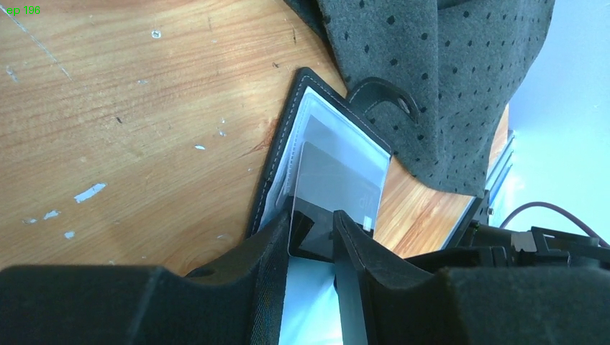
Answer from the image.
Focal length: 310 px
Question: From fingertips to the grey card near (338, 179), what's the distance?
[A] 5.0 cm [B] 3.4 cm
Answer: B

